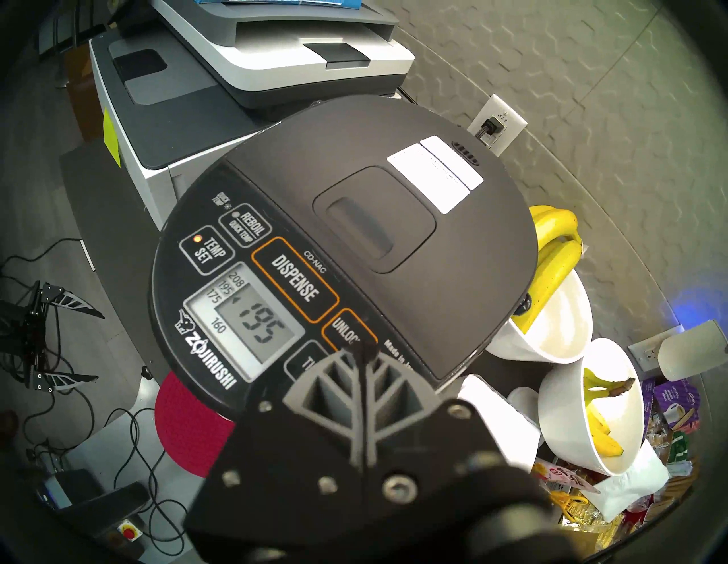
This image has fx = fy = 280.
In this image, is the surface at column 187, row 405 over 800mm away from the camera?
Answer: Nope
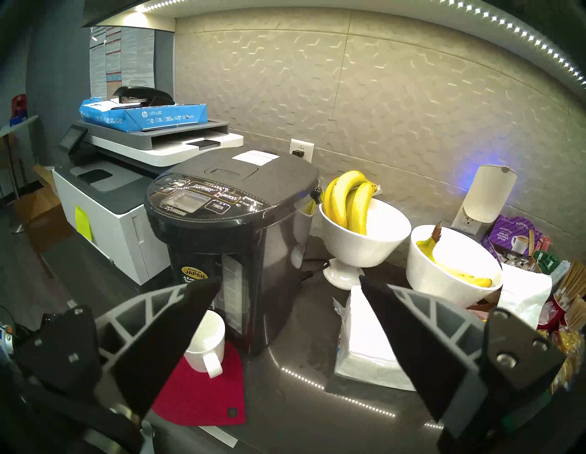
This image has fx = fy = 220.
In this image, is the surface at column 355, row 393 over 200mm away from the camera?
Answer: Yep
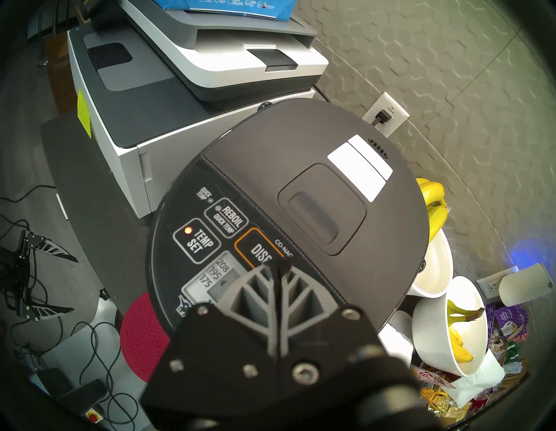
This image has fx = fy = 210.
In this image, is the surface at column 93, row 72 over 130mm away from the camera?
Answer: Yep
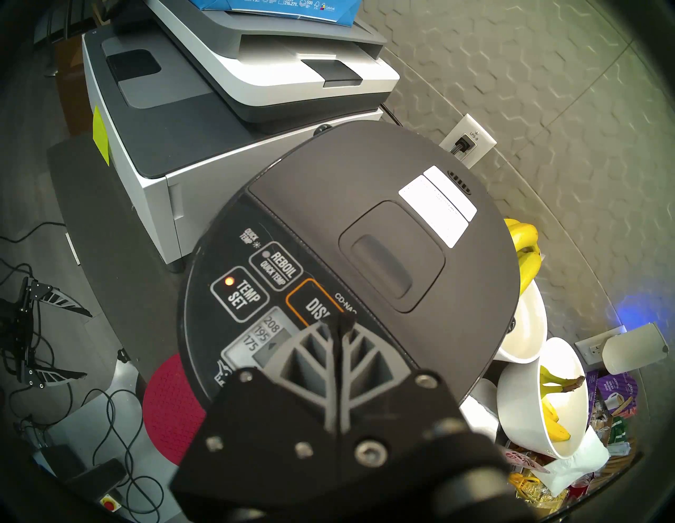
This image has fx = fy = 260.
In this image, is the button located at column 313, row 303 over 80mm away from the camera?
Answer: Yep
